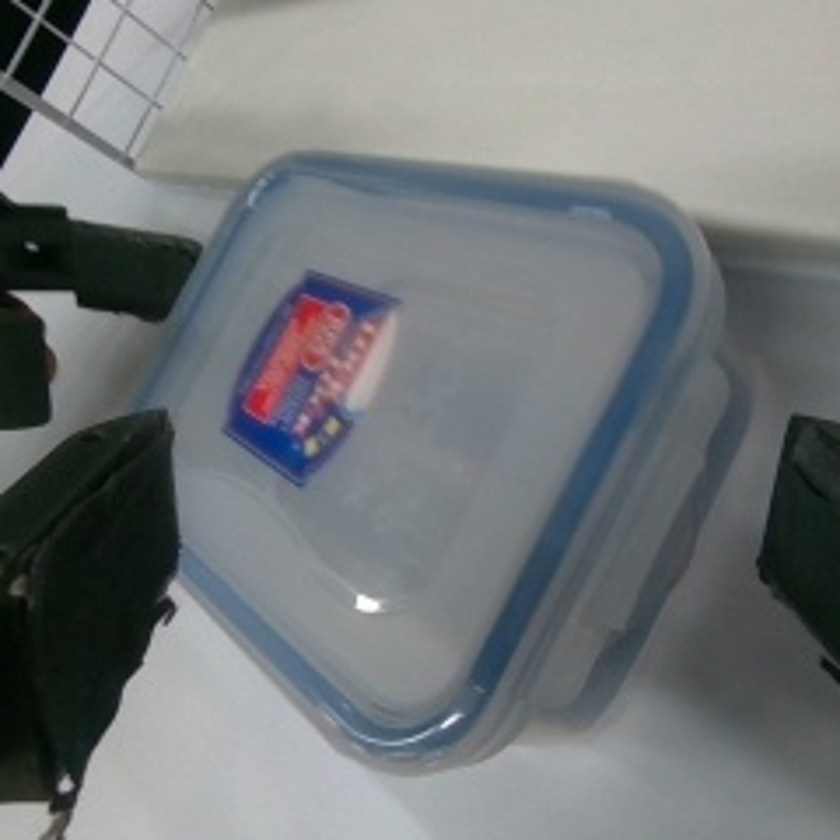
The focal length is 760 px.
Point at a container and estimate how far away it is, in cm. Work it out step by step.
Position in the image: (442, 435)
Endpoints: (306, 716), (545, 178)
Apparent size = √((545 − 306)² + (716 − 178)²) = 589 px
True size ≈ 9.2 cm
Depth = focal length × true size / apparent size = 760 × 9.2 / 589 = 11.9 cm
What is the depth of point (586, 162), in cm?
16.7
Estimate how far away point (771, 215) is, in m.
0.135
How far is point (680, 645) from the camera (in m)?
0.133
